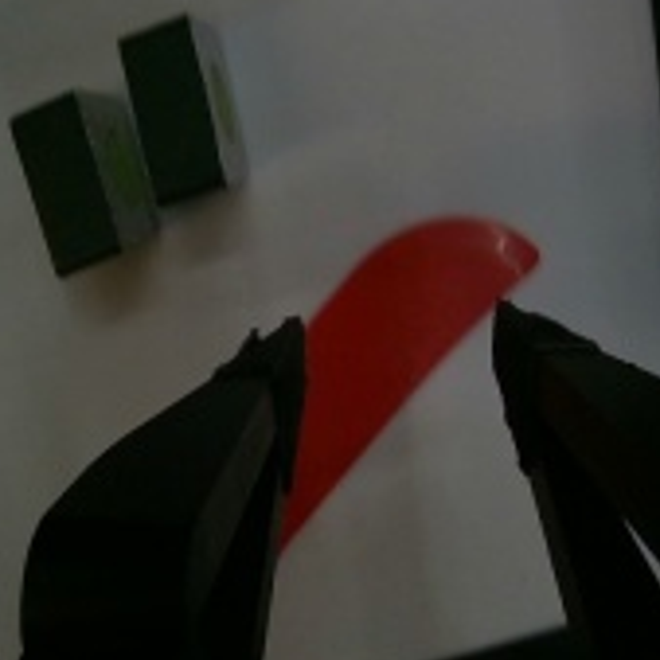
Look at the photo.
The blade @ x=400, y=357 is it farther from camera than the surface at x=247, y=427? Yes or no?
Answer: Yes
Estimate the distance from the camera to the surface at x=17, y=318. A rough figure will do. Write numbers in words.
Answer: Twenty-two centimetres
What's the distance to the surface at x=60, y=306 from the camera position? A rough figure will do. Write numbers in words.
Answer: Twenty-two centimetres
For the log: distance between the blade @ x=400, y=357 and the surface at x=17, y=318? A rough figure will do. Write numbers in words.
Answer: Thirteen centimetres
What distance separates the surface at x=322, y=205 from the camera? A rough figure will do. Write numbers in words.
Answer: Twenty-one centimetres
